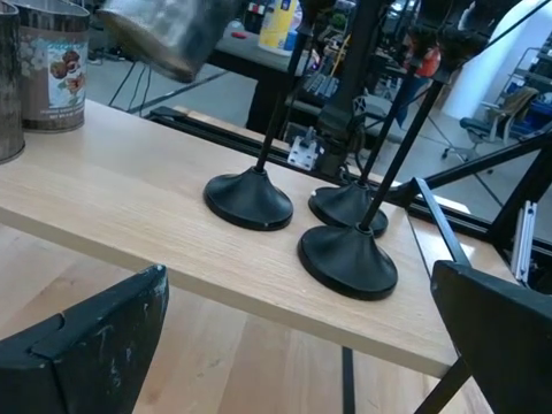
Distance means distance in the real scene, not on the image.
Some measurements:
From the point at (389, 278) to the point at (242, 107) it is 137 inches.
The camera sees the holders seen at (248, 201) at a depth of 10 inches.
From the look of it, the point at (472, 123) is 200 inches from the camera.
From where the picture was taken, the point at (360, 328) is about 8 inches away.
